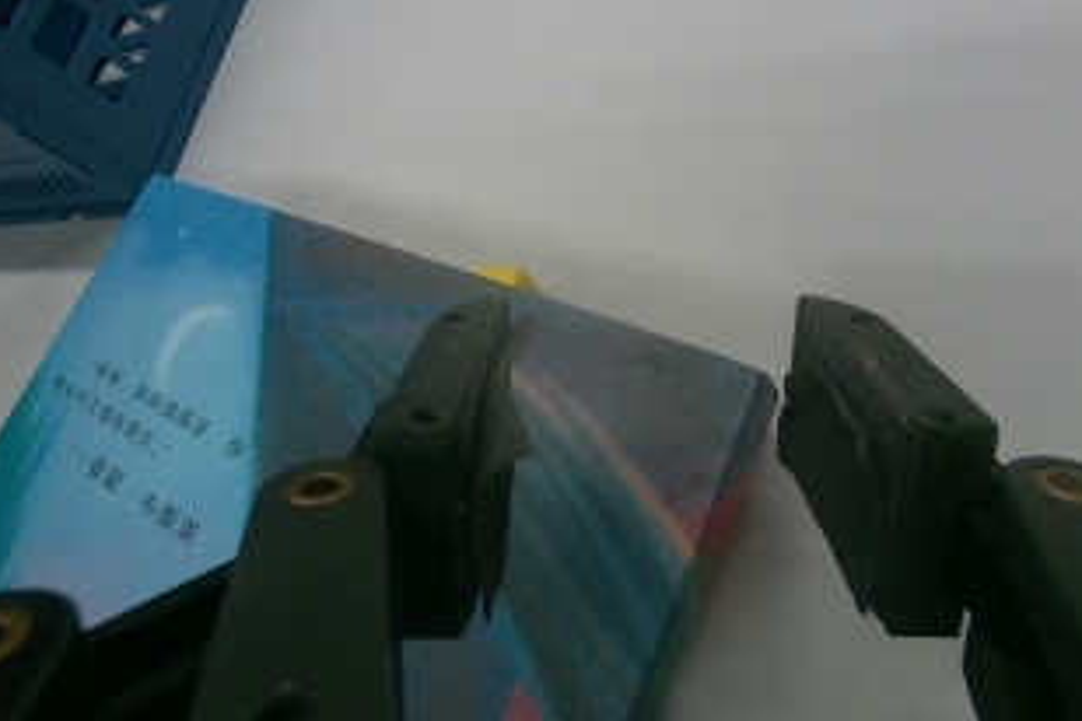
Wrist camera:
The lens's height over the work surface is 15cm.
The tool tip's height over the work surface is 5cm.
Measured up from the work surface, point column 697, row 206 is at 0cm.
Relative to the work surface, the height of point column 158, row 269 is 4cm.
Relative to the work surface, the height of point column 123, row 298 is 4cm.
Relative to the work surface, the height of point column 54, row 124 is 4cm.
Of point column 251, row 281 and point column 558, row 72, point column 558, row 72 is lower.
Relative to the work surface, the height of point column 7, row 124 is 5cm.
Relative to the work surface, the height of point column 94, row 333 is 4cm.
